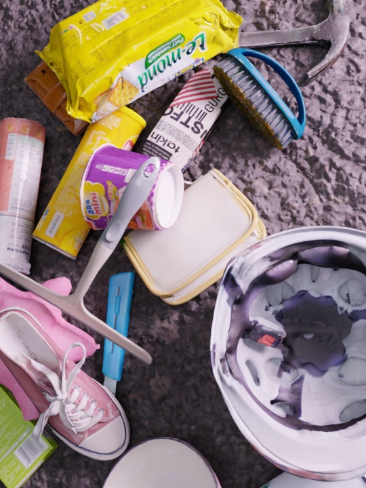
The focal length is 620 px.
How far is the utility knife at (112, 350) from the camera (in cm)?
82.9
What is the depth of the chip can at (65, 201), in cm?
85.1
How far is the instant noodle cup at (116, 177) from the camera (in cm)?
77.7
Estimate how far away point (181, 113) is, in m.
0.790
